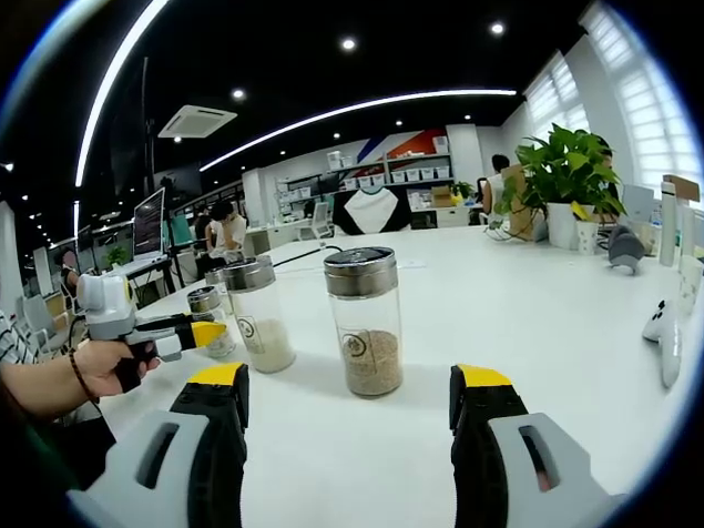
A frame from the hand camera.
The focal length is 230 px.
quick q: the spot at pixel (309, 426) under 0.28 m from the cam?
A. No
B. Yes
B.

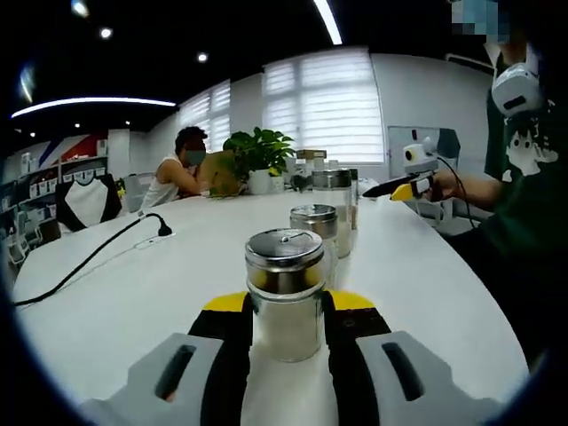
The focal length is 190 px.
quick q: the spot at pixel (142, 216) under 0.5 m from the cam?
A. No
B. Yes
B.

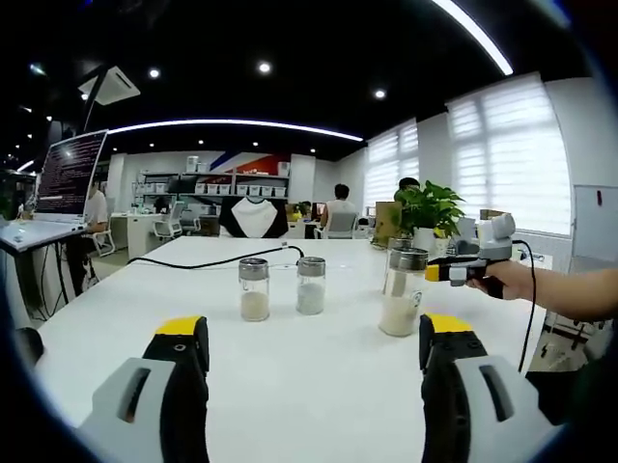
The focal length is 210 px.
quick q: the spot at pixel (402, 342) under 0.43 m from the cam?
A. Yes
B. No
A.

